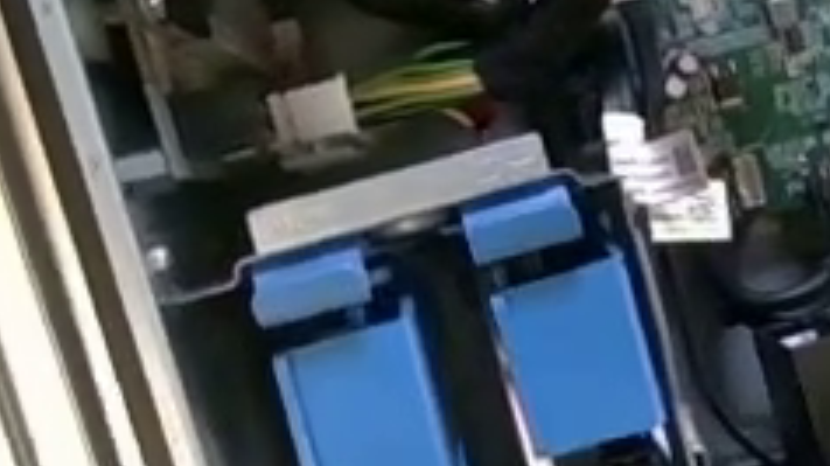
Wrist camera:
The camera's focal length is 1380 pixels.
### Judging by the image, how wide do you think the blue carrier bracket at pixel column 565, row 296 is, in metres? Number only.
0.022

